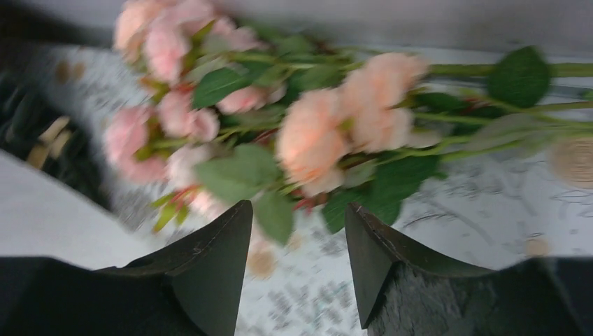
Along the camera's depth axis, how much farther is pixel (456, 173) than pixel (368, 239)?
A. 0.027 metres
B. 0.058 metres
C. 0.127 metres
D. 0.277 metres
C. 0.127 metres
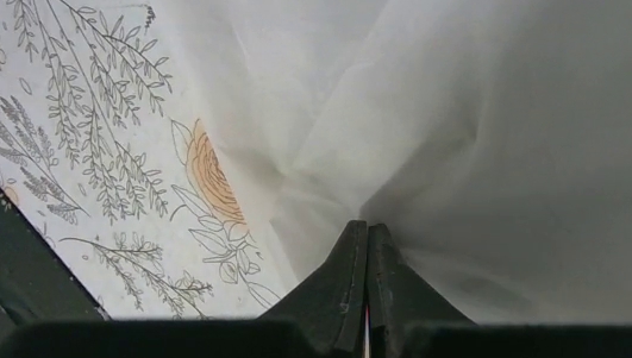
Along the camera's depth axis, how much farther is pixel (425, 252) than pixel (495, 129) (m)?
0.023 metres
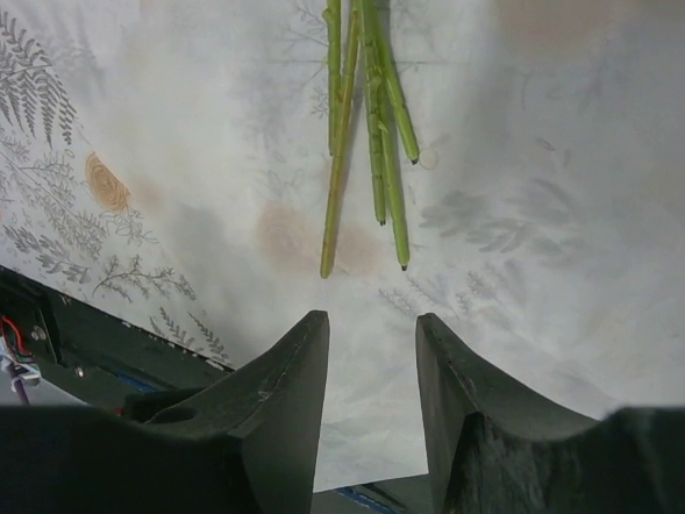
Along the camera's depth axis, how much farther is pixel (78, 185) than pixel (615, 304)?
A. 0.078 metres
B. 0.166 metres
B. 0.166 metres
